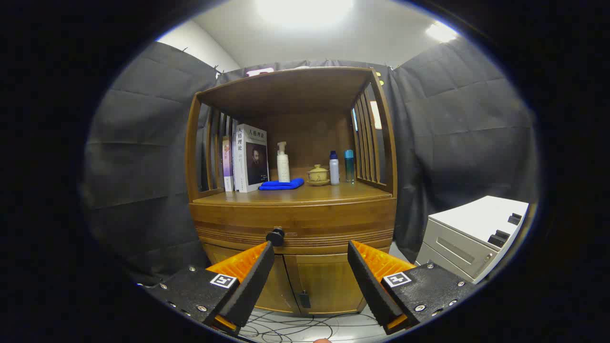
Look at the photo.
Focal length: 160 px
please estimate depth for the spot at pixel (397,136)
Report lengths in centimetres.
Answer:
113.5 cm.
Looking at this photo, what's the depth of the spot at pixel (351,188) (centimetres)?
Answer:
44.8 cm.
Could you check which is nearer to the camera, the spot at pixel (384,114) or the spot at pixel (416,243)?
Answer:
The spot at pixel (384,114).
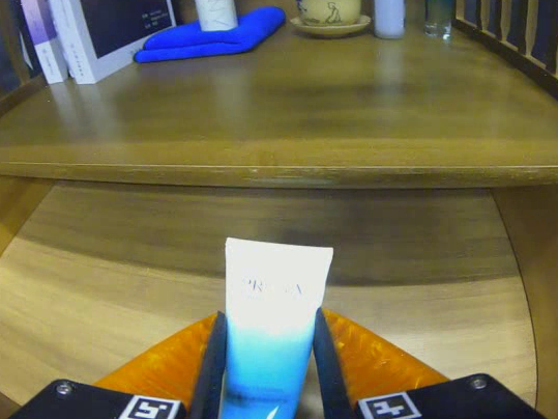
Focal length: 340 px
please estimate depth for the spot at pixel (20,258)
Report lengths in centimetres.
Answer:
26.7 cm.
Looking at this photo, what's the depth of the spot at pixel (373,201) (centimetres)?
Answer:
29.2 cm.
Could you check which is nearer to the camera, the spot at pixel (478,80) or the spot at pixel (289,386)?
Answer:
The spot at pixel (289,386).
